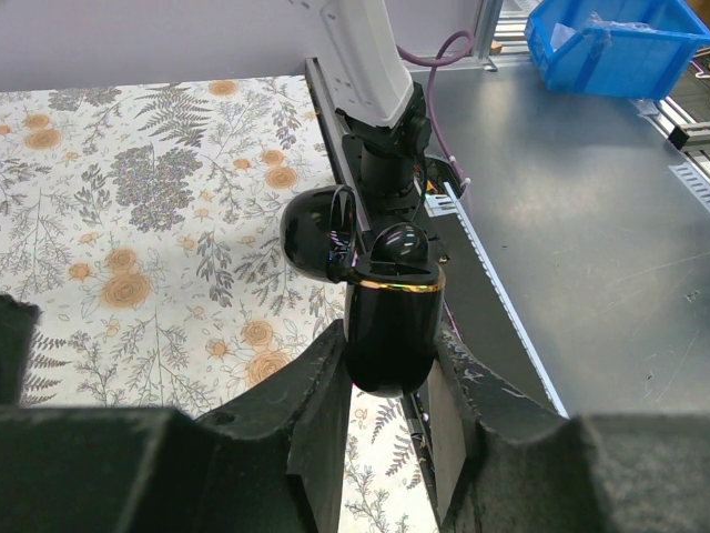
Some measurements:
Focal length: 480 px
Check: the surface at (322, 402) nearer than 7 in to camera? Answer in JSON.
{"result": true}
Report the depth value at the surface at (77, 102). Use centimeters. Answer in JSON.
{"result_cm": 68.0}
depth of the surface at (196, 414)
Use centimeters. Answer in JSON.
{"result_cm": 41.4}
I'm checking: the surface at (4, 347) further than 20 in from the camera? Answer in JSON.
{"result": false}
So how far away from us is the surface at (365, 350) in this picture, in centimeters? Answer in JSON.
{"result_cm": 10.4}
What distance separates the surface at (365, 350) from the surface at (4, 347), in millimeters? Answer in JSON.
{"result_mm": 235}
